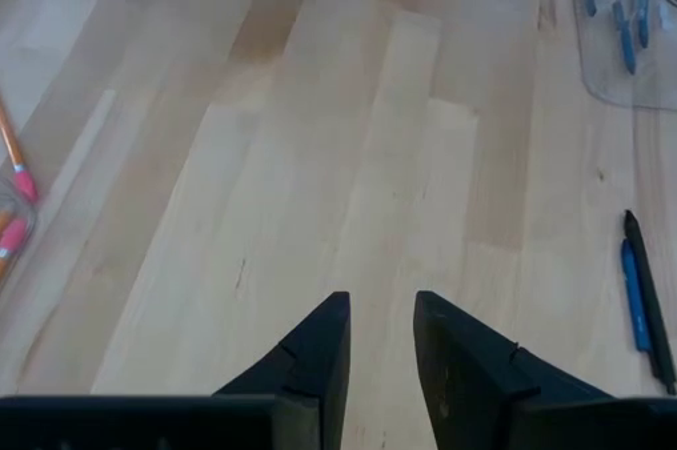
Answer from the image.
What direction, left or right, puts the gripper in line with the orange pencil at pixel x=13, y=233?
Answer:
Going by the photo, left.
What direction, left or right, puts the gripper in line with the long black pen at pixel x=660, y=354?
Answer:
Going by the photo, right.
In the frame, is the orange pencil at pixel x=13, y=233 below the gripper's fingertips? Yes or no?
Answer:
No.
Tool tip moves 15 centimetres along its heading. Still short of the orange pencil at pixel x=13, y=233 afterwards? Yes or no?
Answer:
yes
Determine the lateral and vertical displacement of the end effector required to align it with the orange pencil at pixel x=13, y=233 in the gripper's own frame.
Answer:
The sideways and vertical offset from the gripper's axis to the orange pencil at pixel x=13, y=233 is 25.9 centimetres to the left and 4.7 centimetres down.
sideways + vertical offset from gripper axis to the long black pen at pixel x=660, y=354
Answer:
You'd move 22.2 centimetres to the right and 12.8 centimetres down.
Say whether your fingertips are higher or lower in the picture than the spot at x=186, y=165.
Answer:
In the picture, the fingertips appear lower than the spot at x=186, y=165.
